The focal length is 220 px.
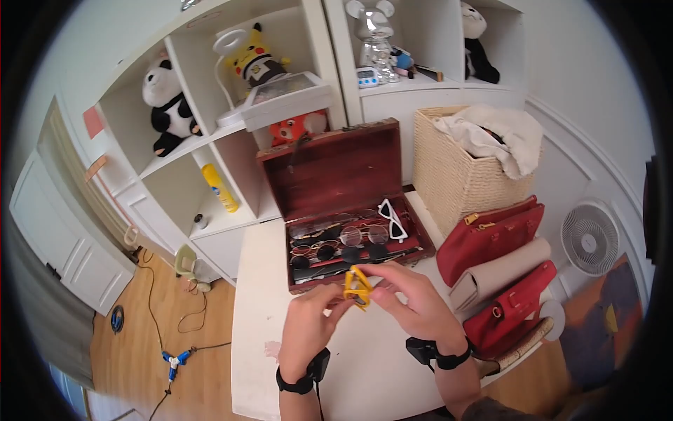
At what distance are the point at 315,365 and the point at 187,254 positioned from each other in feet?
4.65

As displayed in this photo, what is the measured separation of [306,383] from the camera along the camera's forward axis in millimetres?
240

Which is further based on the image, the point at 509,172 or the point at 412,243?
the point at 412,243

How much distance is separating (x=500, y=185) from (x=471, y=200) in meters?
0.09

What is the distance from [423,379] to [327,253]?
0.39 meters

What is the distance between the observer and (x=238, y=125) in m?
0.48

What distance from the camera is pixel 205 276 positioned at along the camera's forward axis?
1278 mm

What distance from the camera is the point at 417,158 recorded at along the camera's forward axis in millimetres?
615

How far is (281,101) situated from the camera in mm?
397

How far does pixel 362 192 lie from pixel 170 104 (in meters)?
0.67

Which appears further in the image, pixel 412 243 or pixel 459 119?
pixel 412 243

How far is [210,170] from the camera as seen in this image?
0.66 m

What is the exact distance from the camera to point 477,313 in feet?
1.07

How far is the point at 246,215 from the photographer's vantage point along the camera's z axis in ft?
2.36

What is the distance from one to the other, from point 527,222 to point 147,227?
1.83 meters

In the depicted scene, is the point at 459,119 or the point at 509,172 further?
the point at 459,119

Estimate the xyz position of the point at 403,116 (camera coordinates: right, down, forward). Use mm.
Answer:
(265, -356, 733)

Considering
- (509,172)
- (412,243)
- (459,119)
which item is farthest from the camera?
(412,243)

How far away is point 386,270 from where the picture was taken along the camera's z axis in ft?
0.79

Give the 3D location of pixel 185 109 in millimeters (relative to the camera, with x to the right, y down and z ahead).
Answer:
(-423, -286, 453)

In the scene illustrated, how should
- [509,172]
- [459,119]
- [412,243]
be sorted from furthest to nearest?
[412,243]
[459,119]
[509,172]

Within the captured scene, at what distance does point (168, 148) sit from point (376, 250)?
70.6 centimetres

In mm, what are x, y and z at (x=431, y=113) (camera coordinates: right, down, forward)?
(288, -285, 543)
